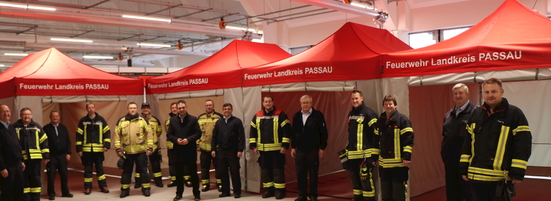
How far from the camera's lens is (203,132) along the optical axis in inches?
282

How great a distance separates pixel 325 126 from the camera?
589 cm

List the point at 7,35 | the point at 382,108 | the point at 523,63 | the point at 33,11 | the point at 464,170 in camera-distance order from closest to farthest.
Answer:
the point at 464,170, the point at 523,63, the point at 382,108, the point at 33,11, the point at 7,35

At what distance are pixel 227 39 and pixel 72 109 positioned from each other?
33.3 feet

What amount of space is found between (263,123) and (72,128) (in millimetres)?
5776

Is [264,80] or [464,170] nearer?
[464,170]

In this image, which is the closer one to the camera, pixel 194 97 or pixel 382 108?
pixel 382 108

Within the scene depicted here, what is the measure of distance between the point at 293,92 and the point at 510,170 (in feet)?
14.5

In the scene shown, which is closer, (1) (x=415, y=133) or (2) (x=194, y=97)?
(1) (x=415, y=133)

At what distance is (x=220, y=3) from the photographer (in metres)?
17.1

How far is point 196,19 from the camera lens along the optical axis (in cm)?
1768

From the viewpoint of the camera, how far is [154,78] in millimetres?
8394

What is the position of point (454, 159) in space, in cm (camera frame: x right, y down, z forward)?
(178, 59, 438)

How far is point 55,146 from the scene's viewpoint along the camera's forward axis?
23.0ft

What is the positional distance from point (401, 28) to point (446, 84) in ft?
22.2

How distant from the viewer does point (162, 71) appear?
63.2ft

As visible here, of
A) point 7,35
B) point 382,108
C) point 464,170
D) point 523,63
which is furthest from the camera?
point 7,35

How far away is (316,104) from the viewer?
25.4 feet

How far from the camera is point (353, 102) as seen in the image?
17.7 ft

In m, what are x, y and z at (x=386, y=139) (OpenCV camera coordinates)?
(1.22, 0.42, 4.84)

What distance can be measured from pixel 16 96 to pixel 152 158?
2353 mm

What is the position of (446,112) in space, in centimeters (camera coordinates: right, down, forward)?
(275, 19, 707)

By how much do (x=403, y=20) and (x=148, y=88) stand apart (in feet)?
27.0
